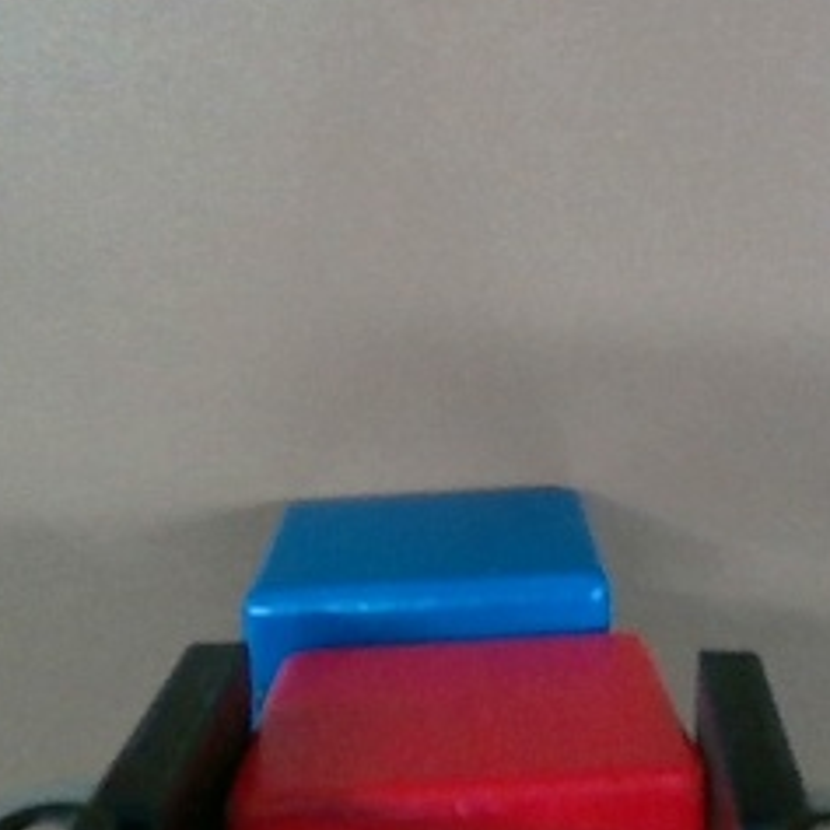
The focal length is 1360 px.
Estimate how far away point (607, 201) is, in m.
0.223
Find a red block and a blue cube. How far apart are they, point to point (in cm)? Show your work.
Red block: pixel (467, 821), depth: about 13.3 cm
Blue cube: pixel (474, 562), depth: about 18.8 cm
Offset across the image: about 1.3 cm
Depth offset = 18.8 - 13.3 = 5.5 cm
Distance = sqrt(offset across the image^2 + depth offset^2) = sqrt(1.3^2 + 5.5^2) = 5.7 cm
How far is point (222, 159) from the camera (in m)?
0.218
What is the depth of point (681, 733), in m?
0.145
